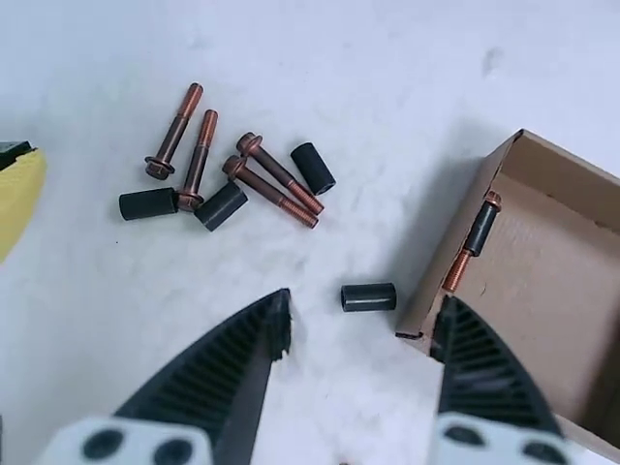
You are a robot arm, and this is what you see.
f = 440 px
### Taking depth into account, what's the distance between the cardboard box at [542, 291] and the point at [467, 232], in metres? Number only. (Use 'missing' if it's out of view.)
0.086

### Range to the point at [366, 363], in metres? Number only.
0.288

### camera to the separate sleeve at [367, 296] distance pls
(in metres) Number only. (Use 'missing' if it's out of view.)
0.281

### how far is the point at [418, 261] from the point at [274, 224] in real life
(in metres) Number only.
0.103

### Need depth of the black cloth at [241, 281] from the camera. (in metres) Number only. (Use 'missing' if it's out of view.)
missing

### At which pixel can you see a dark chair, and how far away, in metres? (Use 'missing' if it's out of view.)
missing

